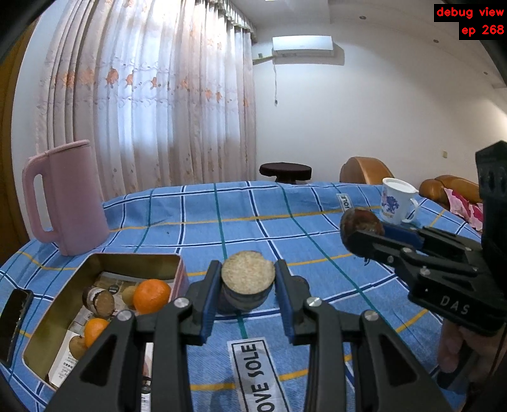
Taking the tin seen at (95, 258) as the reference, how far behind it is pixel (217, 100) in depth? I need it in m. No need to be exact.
1.42
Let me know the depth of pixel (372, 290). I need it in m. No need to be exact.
0.21
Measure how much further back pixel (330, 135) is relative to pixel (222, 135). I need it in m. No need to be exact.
0.39
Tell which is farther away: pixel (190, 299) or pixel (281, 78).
pixel (281, 78)
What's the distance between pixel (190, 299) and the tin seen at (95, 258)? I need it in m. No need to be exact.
0.23
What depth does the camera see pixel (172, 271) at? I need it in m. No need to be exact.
0.23
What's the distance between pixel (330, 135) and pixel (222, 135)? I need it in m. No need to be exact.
1.40
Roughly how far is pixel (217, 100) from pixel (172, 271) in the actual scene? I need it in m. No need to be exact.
1.85
